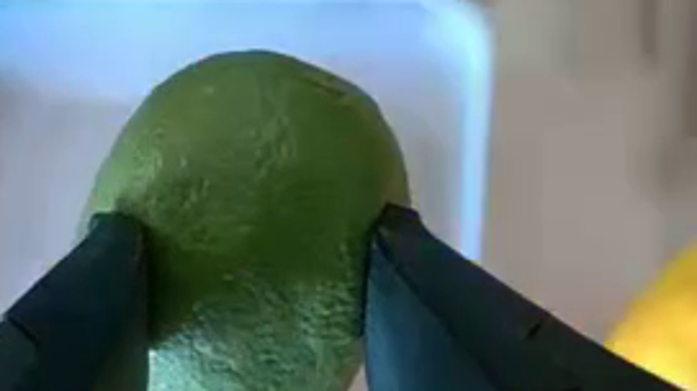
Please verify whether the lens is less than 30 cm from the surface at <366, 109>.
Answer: yes
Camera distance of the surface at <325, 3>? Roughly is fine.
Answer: around 22 cm
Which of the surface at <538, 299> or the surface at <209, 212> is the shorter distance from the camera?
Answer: the surface at <209, 212>
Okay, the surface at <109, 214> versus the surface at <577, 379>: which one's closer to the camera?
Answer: the surface at <577, 379>
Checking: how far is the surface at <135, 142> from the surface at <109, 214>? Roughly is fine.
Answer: around 1 cm
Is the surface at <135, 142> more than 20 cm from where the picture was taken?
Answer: no
